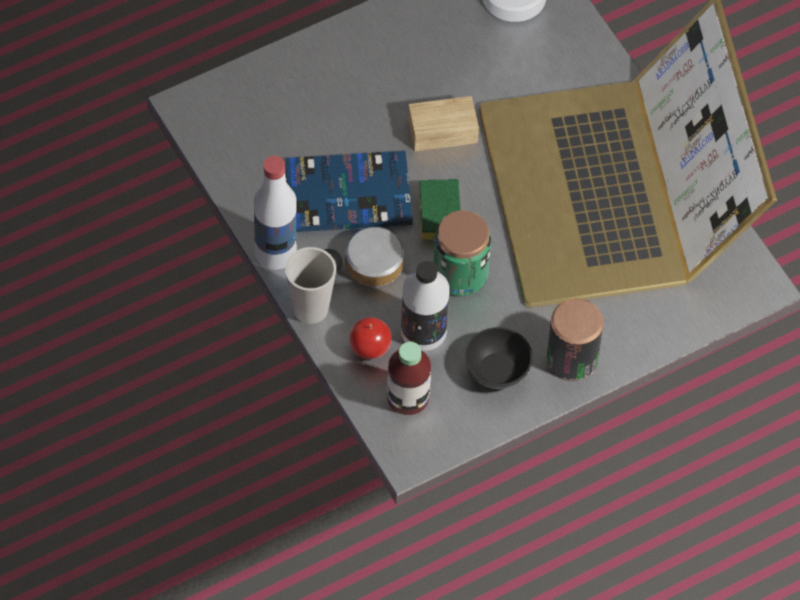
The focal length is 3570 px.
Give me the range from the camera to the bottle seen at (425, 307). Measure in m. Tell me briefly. The bottle seen at (425, 307) sits 5.01 metres from the camera.
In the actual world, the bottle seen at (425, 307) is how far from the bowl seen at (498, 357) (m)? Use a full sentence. The segment joining the bottle seen at (425, 307) and the bowl seen at (498, 357) has a length of 0.16 metres.
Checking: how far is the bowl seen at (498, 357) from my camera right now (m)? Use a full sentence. Seen from the camera, the bowl seen at (498, 357) lies at a depth of 5.10 metres.
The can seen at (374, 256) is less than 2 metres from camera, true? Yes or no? No
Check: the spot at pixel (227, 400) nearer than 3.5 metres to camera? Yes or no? No
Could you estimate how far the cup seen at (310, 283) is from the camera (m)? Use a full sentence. The cup seen at (310, 283) appears at a camera distance of 5.13 metres.
